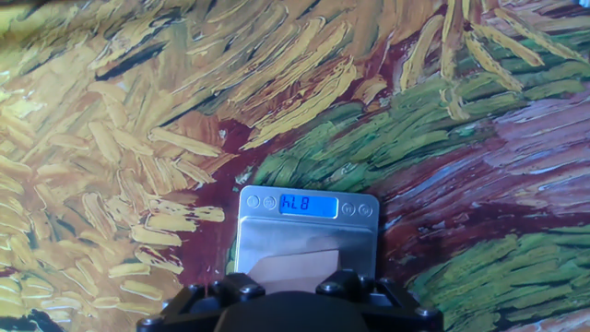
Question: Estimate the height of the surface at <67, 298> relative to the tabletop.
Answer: 0.0 cm

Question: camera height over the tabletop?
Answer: 30.9 cm

